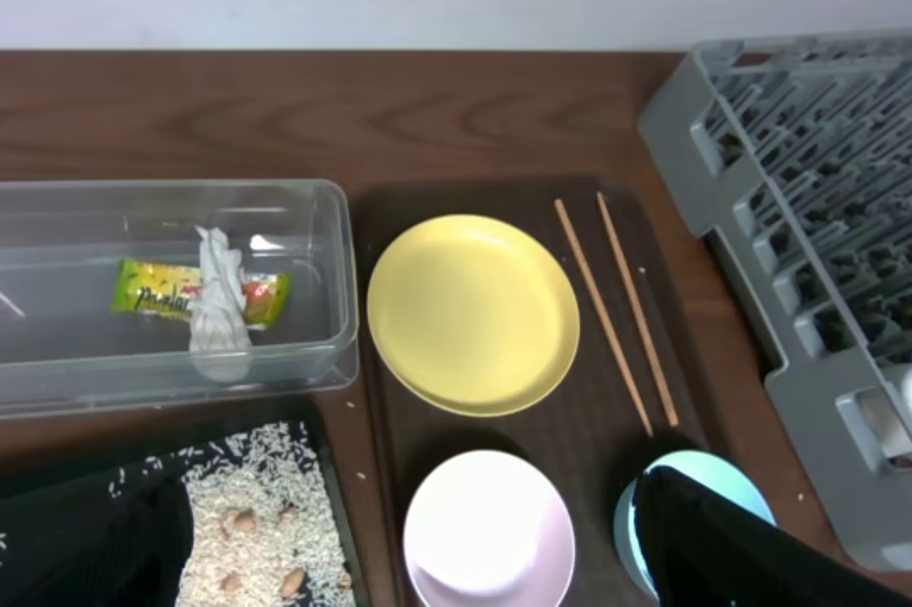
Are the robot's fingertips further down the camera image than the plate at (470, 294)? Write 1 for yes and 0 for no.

1.

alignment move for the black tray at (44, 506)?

Adjust 25.1 centimeters left and 21.9 centimeters down.

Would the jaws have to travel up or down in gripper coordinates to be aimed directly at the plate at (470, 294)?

Shift down.

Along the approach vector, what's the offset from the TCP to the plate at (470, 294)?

37.6 centimeters or so.

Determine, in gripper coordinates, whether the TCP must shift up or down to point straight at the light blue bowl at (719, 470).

It's down.

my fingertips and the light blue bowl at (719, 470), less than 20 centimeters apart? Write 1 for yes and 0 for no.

0

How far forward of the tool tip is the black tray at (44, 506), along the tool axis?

That'd be 20.4 centimeters.

